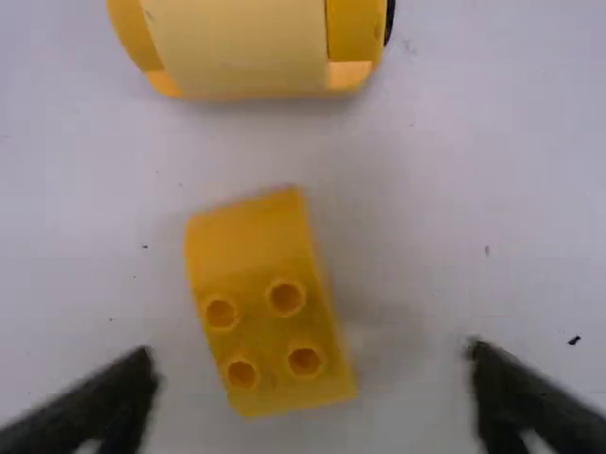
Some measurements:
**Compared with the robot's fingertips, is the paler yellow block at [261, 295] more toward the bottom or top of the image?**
The paler yellow block at [261, 295] is nearer the top of the image than the robot's fingertips.

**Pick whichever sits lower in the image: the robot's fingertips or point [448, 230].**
In the image, the robot's fingertips appear lower than point [448, 230].

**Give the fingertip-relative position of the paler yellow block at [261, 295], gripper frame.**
I'd say 1.2 cm left, 2.0 cm up and 0.3 cm forward.

